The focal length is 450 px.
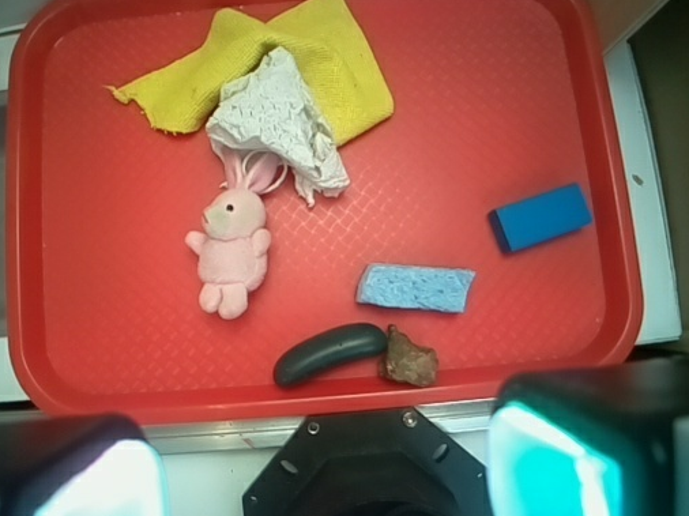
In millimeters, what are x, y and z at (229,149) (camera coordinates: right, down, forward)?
(-75, -71, 294)

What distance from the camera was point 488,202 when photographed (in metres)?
0.309

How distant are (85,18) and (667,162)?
433 millimetres

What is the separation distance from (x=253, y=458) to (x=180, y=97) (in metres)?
0.247

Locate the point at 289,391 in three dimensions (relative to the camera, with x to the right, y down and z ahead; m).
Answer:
(-0.035, 0.084, 0.280)

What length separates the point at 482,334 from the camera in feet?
0.970

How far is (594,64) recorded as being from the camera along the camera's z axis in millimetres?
310

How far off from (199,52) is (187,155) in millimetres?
72

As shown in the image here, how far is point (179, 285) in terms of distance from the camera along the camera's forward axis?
293 mm

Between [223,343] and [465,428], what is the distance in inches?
6.52

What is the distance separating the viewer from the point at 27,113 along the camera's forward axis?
0.975 ft

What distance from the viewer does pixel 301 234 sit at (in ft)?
0.988

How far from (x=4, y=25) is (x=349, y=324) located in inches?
13.64

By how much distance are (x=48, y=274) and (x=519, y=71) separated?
35.9 cm

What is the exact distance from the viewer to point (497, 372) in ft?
0.938

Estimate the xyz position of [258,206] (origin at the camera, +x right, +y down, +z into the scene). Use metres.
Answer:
(-0.055, -0.033, 0.289)

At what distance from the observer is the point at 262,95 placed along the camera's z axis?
0.280m

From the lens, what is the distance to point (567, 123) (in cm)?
32.1
